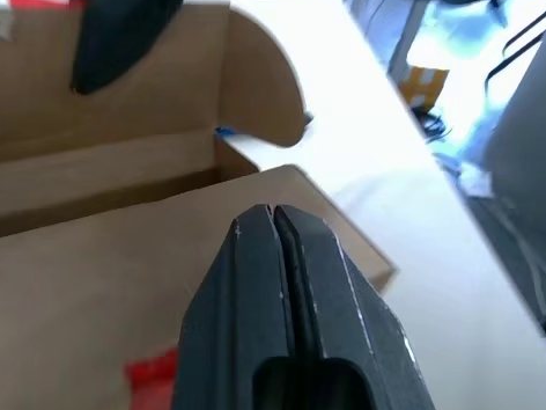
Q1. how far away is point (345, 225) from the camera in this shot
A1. approx. 7.5 in

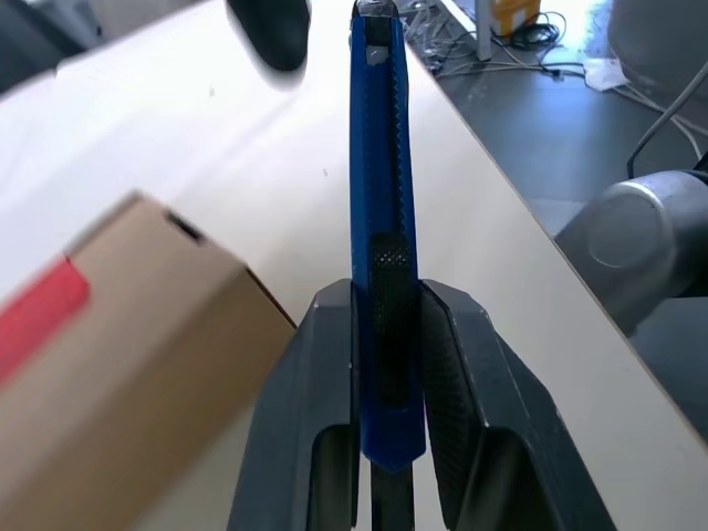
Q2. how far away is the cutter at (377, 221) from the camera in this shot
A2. approx. 3.9 in

